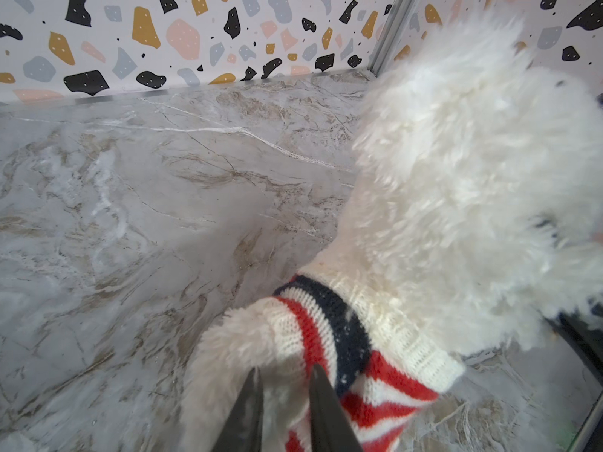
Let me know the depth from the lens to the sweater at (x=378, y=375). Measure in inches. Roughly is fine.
4 inches
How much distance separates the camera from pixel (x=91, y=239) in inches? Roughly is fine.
11 inches
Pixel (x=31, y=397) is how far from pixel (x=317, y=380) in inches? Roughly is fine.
12 inches
